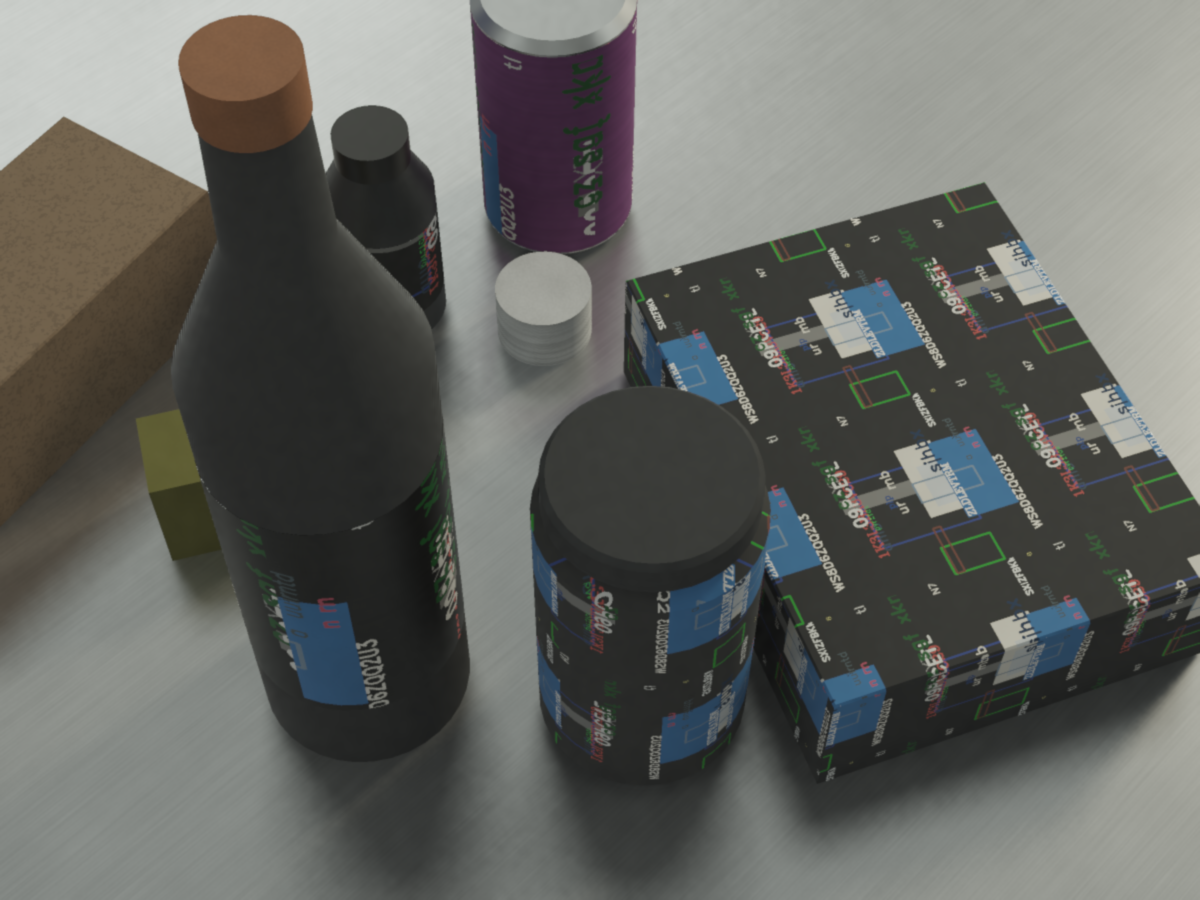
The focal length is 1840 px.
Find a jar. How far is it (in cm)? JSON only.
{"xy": [647, 581], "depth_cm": 54.4}
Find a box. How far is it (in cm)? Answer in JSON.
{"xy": [928, 476], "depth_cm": 66.3}
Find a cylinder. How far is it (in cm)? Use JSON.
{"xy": [544, 308], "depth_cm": 75.1}
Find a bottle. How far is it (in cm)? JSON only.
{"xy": [389, 201], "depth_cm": 71.3}
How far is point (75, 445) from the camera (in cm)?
73.8
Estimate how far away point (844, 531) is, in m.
0.649
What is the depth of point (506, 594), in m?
0.703
